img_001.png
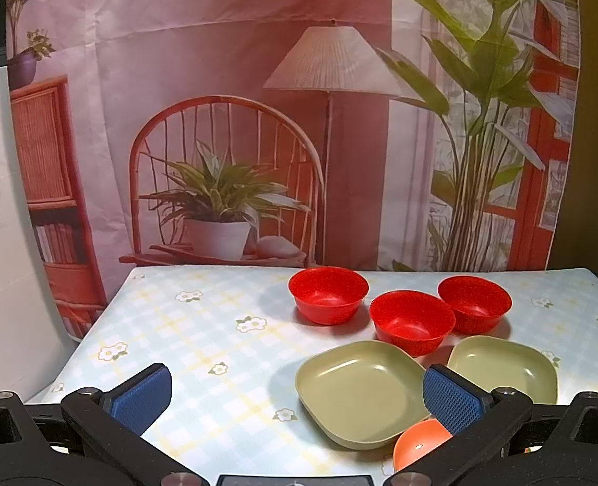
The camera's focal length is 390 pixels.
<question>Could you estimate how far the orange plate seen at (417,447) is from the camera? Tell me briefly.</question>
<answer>Looks like 31 cm.</answer>
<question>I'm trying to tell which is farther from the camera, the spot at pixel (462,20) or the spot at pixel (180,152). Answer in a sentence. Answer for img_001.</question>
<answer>It's the spot at pixel (180,152).</answer>
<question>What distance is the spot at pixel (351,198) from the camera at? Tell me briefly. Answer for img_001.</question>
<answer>68 cm, roughly.</answer>
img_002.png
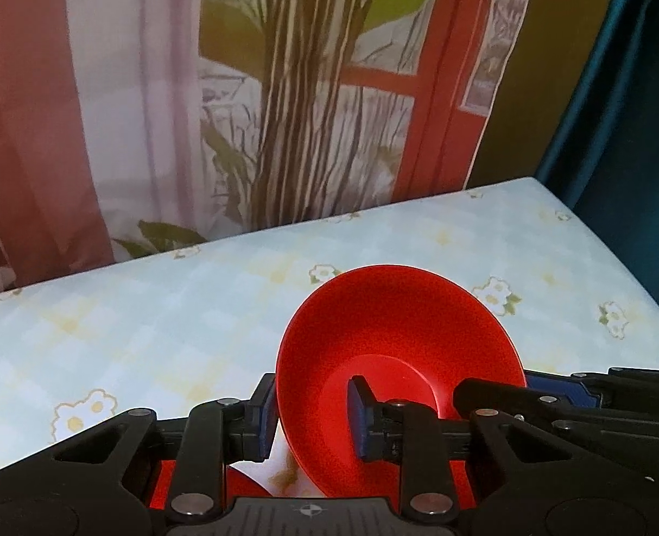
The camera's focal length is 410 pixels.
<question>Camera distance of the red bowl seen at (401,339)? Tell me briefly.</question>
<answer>Roughly 20 cm.</answer>
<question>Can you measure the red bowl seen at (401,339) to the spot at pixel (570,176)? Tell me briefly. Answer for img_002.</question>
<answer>Straight line: 45 cm.</answer>
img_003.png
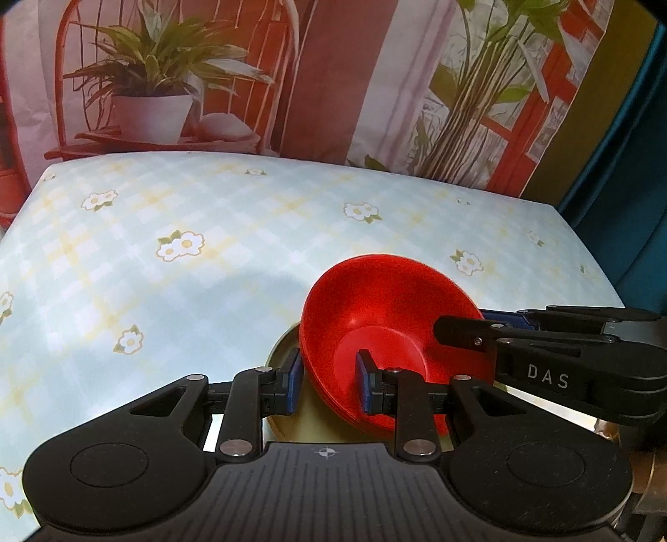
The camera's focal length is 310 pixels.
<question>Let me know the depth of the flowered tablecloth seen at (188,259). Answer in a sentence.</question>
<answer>The depth is 24 cm.</answer>
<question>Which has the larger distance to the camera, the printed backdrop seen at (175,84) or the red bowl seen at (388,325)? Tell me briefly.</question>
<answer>Looks like the printed backdrop.</answer>
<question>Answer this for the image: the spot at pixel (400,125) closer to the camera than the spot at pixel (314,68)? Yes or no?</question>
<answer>No.</answer>
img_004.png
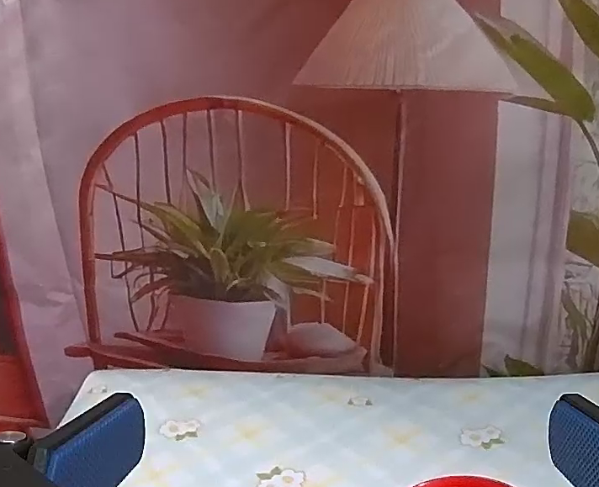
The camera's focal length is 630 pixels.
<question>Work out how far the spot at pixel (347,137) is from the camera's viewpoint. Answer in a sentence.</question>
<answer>The depth is 64 cm.</answer>
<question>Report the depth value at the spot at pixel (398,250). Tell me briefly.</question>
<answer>Estimated at 68 cm.</answer>
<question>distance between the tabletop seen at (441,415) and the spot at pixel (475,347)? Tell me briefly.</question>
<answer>approx 15 cm</answer>
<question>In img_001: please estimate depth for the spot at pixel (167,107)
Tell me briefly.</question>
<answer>63 cm from the camera.</answer>
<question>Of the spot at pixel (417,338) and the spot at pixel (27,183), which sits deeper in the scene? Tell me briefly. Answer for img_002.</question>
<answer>The spot at pixel (27,183), I'd say.</answer>
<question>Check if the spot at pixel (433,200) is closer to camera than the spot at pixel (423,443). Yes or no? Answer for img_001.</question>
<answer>No.</answer>
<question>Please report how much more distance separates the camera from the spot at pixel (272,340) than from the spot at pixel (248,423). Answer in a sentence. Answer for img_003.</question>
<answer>The spot at pixel (272,340) is 15 cm farther back.</answer>
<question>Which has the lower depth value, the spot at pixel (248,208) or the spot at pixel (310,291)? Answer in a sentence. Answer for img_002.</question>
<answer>The spot at pixel (310,291) sits closer.</answer>
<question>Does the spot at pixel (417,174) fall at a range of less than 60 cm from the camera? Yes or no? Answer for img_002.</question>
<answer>Yes.</answer>
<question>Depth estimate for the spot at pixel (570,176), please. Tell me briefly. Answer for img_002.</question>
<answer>Roughly 48 cm.</answer>
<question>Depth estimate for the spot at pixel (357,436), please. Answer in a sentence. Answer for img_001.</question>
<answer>It's roughly 34 cm from the lens.</answer>
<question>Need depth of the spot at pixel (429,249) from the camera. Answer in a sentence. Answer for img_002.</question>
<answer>It's roughly 32 cm from the lens.</answer>
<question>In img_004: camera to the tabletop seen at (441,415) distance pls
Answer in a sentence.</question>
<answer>It's 59 cm away.</answer>
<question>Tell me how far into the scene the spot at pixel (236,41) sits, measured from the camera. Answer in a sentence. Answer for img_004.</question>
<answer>It's about 62 cm away.</answer>
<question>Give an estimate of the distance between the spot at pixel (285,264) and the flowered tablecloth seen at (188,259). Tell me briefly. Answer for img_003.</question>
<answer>~8 cm</answer>
